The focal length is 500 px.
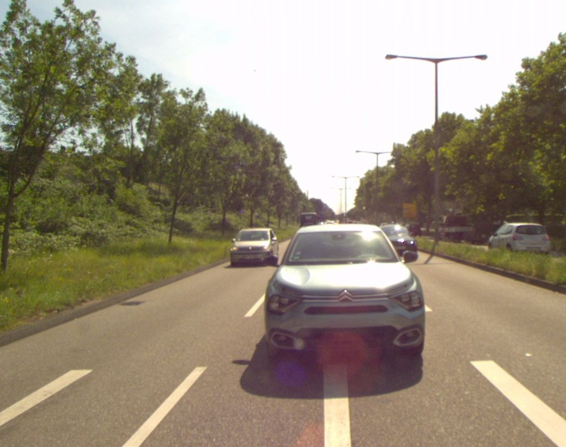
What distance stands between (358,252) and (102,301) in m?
6.23

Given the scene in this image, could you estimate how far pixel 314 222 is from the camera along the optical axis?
67.9m

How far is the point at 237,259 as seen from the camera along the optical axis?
19.1 metres

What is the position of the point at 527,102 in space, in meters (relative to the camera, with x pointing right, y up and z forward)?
(15.25, 7.45, 29.65)

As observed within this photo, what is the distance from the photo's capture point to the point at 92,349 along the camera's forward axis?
7265mm

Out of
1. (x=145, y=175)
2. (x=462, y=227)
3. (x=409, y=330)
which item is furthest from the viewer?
(x=145, y=175)

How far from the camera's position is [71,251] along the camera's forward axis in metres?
19.8

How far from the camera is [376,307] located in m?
4.88

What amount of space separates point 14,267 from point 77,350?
10.4 meters

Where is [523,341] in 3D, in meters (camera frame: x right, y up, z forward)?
(3.28, -1.60, 6.45)

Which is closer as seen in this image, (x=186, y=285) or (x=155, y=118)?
(x=186, y=285)

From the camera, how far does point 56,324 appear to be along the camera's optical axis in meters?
8.51

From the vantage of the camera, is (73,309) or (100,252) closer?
(73,309)

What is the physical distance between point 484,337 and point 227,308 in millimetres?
5307

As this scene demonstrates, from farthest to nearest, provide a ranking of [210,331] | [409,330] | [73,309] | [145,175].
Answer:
[145,175]
[73,309]
[210,331]
[409,330]

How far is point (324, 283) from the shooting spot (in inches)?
214

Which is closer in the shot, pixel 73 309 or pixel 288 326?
pixel 288 326

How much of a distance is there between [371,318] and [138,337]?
4437 millimetres

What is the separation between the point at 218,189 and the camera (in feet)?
87.7

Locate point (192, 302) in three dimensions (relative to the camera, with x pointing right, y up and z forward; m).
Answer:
(-1.94, -1.77, 11.17)

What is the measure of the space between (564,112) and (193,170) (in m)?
21.0

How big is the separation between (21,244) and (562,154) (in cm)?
2858

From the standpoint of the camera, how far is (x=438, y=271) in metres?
15.5
